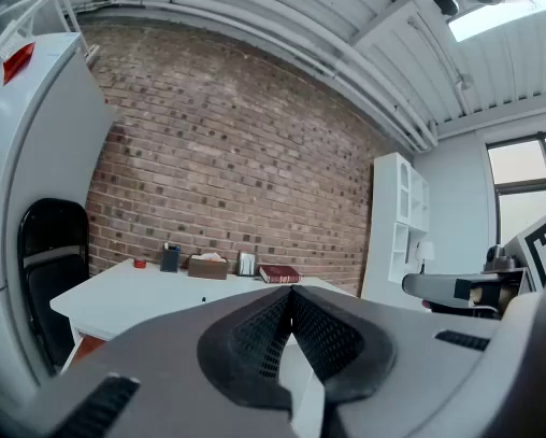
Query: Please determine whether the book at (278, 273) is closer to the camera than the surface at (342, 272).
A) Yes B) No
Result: A
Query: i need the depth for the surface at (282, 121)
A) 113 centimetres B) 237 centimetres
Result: A
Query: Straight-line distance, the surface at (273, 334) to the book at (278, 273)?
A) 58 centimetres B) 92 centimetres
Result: B
